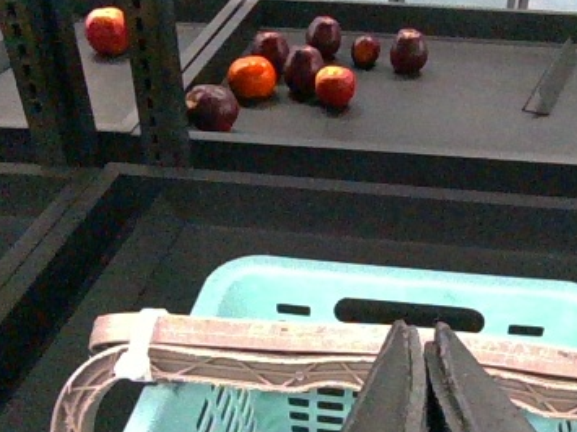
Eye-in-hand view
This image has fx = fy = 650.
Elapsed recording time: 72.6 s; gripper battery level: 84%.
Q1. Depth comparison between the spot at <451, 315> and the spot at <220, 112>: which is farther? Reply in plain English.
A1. Farther: the spot at <220, 112>

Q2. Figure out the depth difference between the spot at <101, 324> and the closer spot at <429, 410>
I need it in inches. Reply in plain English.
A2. 7.6 inches.

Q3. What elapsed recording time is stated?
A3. The stated elapsed recording time is 72.6 s.

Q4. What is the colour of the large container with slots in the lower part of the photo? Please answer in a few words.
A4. Pale turquoise green

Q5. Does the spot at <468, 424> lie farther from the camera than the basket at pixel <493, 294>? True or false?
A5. false

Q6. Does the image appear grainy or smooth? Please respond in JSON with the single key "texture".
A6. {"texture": "grainy"}

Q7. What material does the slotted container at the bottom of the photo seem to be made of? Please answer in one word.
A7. Plastic

